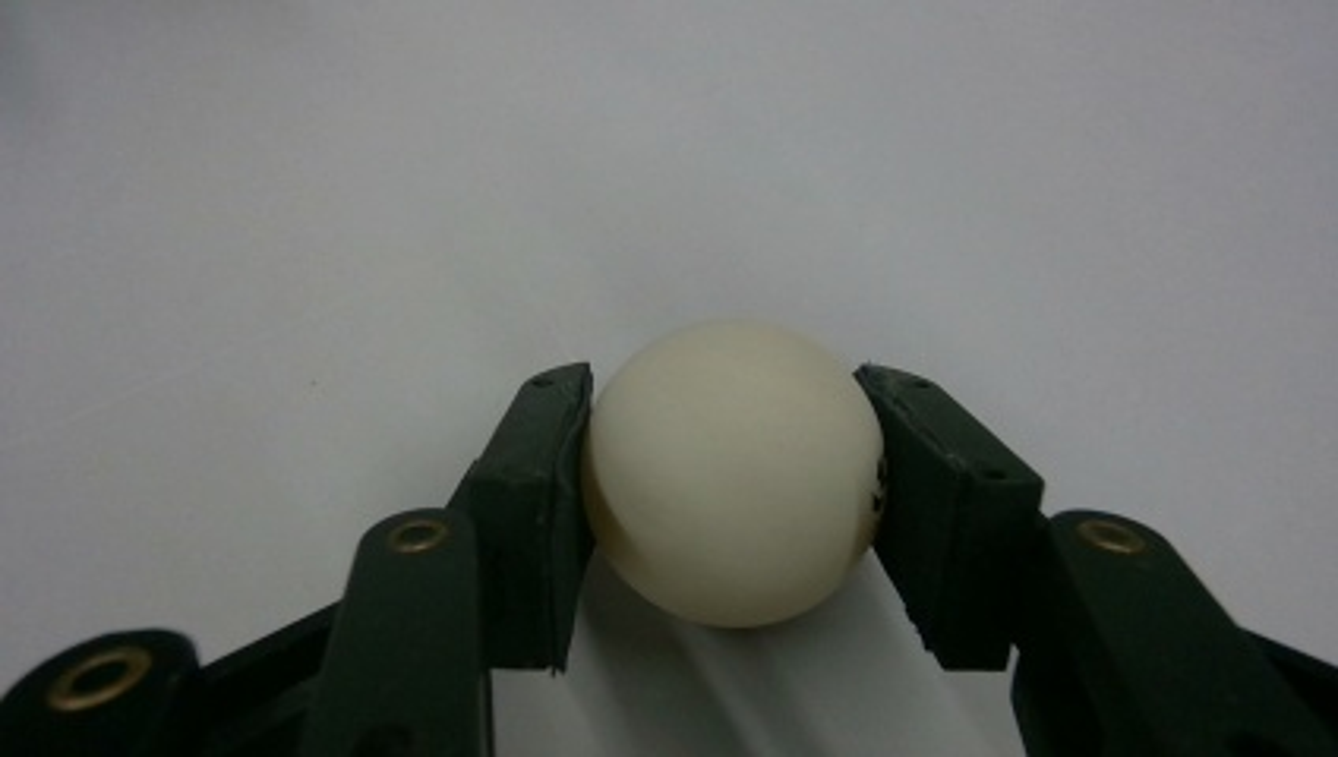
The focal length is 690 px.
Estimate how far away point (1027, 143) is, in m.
0.154
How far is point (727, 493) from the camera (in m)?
0.062
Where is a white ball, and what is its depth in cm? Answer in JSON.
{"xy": [736, 436], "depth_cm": 6.3}
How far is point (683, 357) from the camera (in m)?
0.073
